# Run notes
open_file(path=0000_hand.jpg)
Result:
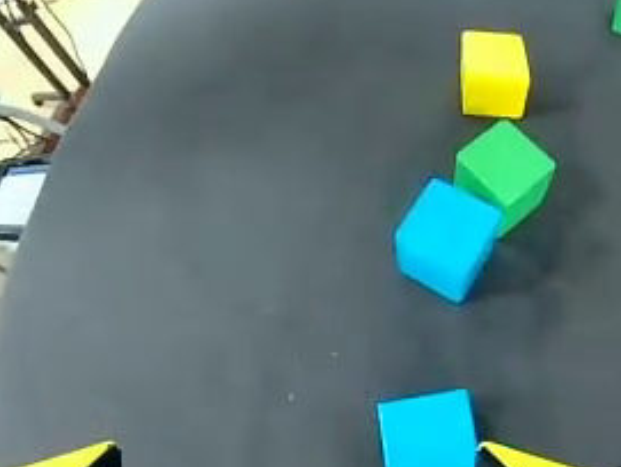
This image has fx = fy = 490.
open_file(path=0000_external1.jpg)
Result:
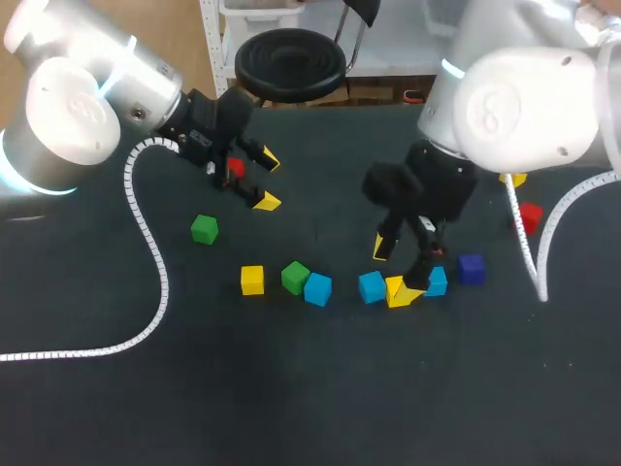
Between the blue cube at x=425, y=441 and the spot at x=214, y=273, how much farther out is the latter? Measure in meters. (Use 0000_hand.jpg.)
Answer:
0.077 m
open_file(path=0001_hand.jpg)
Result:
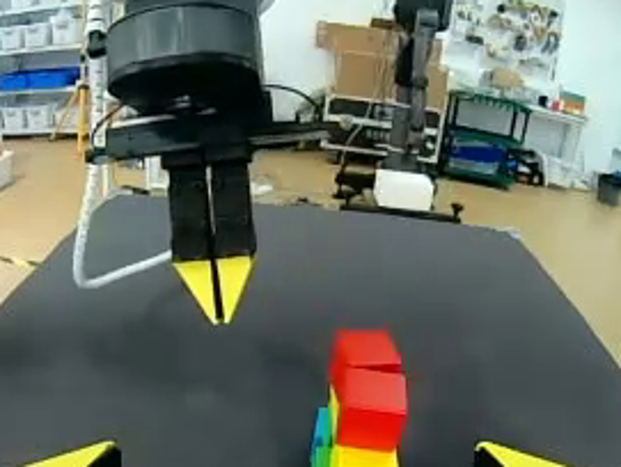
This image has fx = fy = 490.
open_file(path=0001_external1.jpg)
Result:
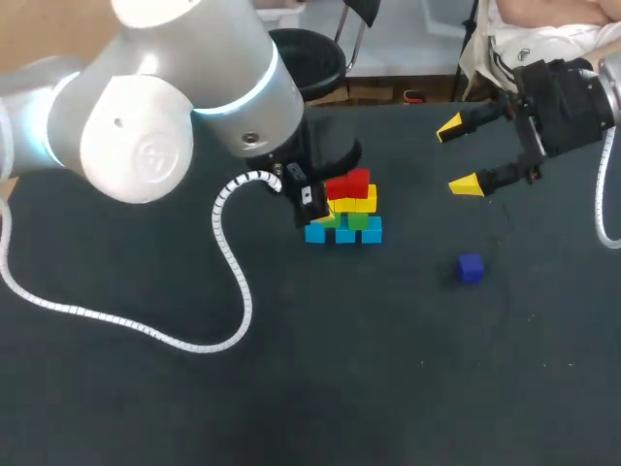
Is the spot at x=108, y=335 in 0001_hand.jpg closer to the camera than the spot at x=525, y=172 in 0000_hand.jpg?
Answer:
Nope
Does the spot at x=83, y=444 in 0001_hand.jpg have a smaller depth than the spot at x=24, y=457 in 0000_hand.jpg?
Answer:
Nope
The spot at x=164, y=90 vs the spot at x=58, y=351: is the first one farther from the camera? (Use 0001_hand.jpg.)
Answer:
Nope
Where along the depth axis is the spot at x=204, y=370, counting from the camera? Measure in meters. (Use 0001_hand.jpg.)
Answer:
0.395 m
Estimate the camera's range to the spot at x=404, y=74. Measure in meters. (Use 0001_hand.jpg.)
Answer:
2.510 m
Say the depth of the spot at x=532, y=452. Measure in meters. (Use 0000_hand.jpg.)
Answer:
0.153 m
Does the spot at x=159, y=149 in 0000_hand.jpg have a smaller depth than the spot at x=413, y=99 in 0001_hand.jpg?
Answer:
Yep
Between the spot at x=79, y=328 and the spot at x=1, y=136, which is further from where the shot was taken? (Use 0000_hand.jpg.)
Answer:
The spot at x=1, y=136
